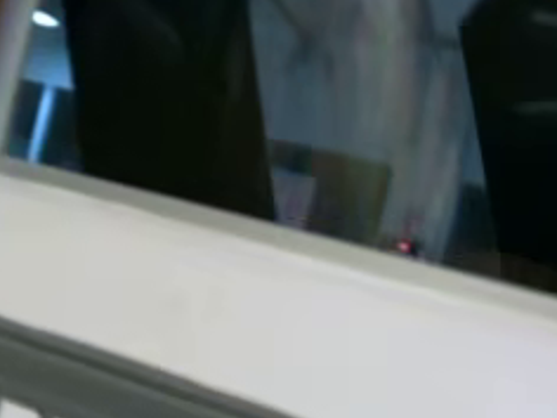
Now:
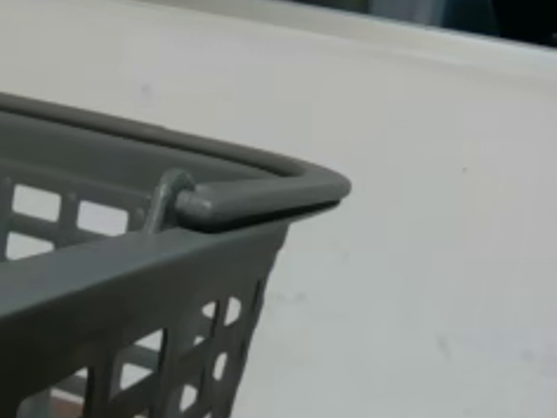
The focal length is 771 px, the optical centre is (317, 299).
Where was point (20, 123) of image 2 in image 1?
[69, 367]
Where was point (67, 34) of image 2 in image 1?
[110, 246]
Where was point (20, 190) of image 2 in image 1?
out of view
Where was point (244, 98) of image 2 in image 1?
[266, 317]
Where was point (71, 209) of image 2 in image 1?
out of view
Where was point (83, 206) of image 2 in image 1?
out of view
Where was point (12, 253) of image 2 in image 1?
out of view
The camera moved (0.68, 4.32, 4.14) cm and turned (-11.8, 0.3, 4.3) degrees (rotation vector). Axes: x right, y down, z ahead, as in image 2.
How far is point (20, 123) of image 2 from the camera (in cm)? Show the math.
Match in image 1: (69, 367)
Lens distortion: small
Without the rotation = (69, 367) rotated by (11.8, -0.3, -4.3) degrees = (64, 226)
Parallax in y = 226 - 123 = 103 px
Pixels from centre = 226 - 299 = -73 px
Depth = (focal length * move down - pixels from centre * move ahead) / parallax = (771 * 4.32 - (-73) * 4.14) / 103 = (3330.72 - (-302.22)) / 103 = 3632.94 / 103 = 35.3 cm
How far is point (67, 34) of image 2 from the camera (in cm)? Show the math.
Match in image 1: (110, 246)
Lens distortion: small
Without the rotation = (110, 246) rotated by (11.8, -0.3, -4.3) degrees = (89, 99)
Parallax in y = 99 - 34 = 65 px
Pixels from centre = 99 - 299 = -200 px
Depth = (focal length * move down - pixels from centre * move ahead) / parallax = (771 * 4.32 - (-200) * 4.14) / 65 = (3330.72 - (-828)) / 65 = 4158.72 / 65 = 64.0 cm
